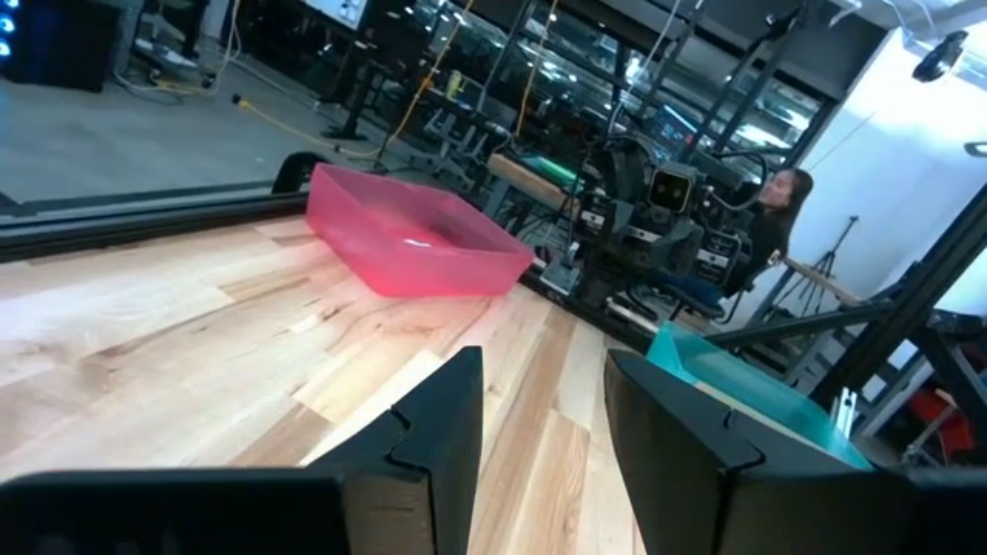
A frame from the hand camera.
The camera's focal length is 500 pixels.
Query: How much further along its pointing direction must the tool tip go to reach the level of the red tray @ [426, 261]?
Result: About 0.398 metres.
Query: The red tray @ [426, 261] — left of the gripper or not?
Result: yes
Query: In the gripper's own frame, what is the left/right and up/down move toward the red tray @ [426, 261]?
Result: Left by 0.087 metres, down by 0.101 metres.
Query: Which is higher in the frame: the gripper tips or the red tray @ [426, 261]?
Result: The red tray @ [426, 261].
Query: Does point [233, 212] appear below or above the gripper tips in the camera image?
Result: Above.
